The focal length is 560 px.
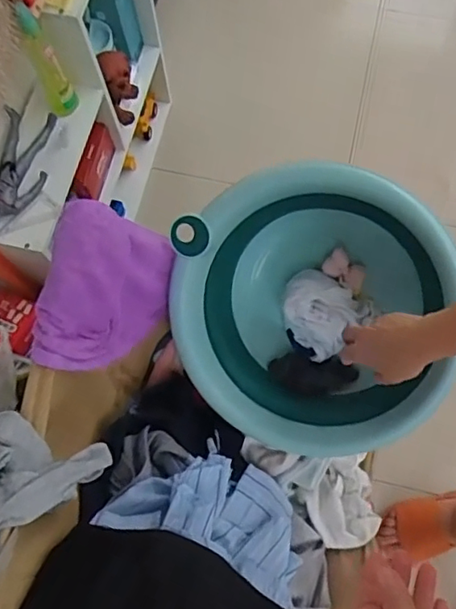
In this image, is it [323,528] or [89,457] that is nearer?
[89,457]

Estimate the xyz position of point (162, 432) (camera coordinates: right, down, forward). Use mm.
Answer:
(-87, 170, 738)

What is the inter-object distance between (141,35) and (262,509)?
934mm

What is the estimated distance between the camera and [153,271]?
73.0 centimetres

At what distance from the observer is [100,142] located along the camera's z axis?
105.6cm

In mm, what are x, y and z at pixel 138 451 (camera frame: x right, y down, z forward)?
(-117, 193, 734)

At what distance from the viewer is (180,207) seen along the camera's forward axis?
135.0 centimetres

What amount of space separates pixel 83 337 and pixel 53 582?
10.22 inches

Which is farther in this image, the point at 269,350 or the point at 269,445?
the point at 269,350

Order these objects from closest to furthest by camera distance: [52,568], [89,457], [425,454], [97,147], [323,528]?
[52,568] < [89,457] < [323,528] < [97,147] < [425,454]

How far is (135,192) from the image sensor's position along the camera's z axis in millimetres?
1305

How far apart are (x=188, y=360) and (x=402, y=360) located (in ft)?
0.983

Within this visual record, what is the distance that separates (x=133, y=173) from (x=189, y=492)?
0.841 m

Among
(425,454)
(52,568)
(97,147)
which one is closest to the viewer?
(52,568)

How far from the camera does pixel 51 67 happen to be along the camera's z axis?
2.775 feet

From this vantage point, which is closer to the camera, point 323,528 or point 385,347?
point 385,347

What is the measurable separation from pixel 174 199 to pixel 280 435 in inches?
30.01

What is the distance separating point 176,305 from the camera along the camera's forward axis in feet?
2.513

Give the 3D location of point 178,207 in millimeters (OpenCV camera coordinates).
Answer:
(-120, -235, 1352)

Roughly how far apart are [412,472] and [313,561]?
1225 millimetres

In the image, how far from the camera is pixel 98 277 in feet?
2.085

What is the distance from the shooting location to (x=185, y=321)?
758mm

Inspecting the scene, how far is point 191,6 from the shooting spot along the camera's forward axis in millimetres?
2007
